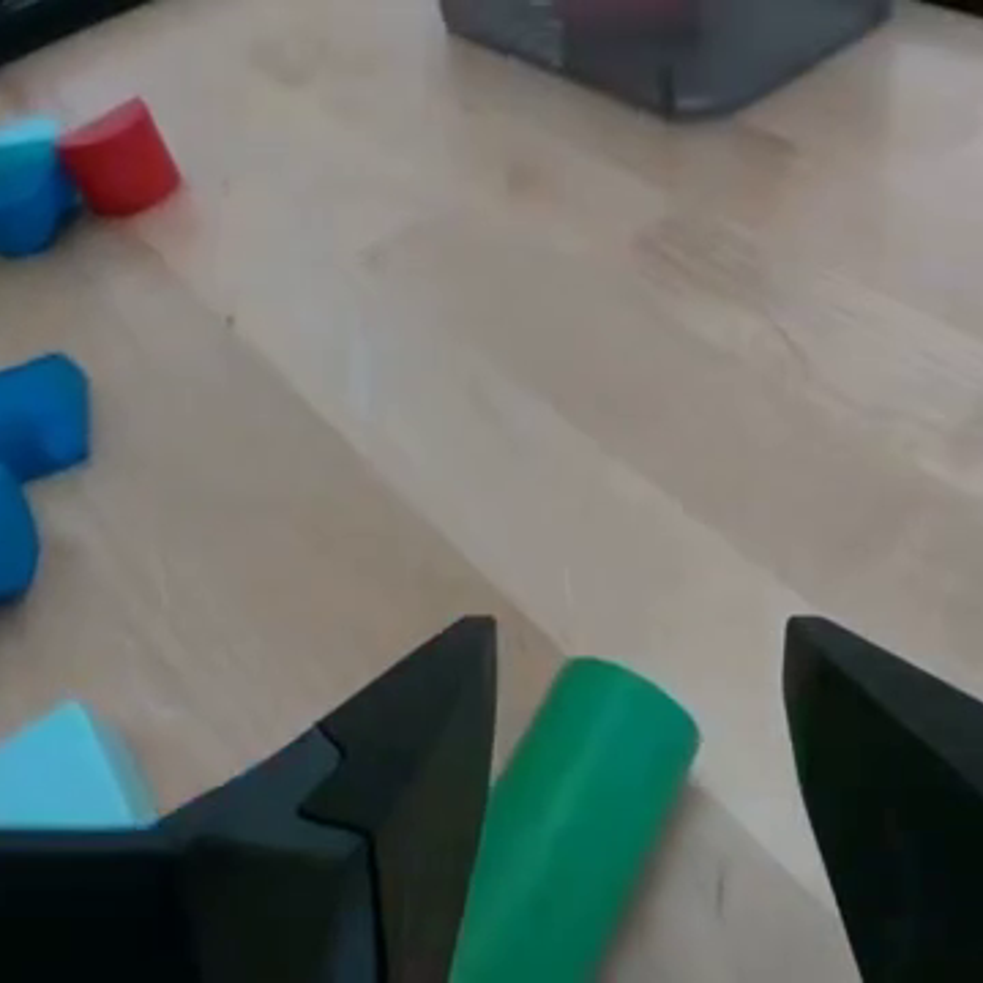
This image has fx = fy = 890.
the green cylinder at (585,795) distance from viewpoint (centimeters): 14.6
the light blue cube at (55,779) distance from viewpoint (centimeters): 17.2
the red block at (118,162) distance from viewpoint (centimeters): 32.9
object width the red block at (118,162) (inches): 1.4
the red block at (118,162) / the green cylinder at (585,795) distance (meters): 0.304
